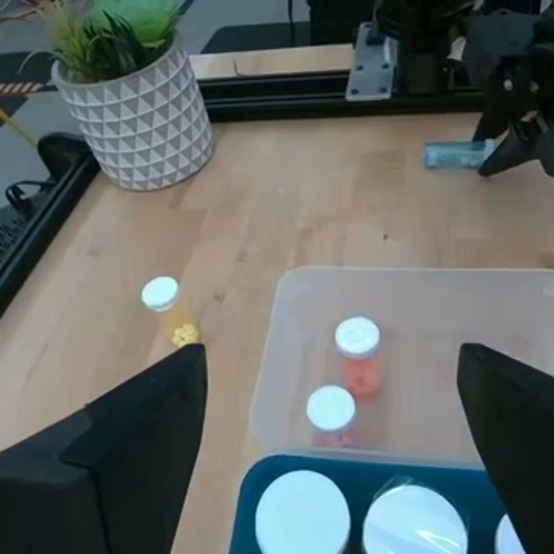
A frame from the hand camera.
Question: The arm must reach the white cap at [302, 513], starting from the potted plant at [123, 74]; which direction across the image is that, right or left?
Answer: right

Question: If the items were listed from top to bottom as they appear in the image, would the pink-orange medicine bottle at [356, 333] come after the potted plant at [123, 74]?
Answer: yes

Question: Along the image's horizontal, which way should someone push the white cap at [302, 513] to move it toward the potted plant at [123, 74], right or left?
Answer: left

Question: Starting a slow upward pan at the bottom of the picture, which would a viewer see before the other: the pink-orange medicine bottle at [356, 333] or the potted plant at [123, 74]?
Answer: the pink-orange medicine bottle

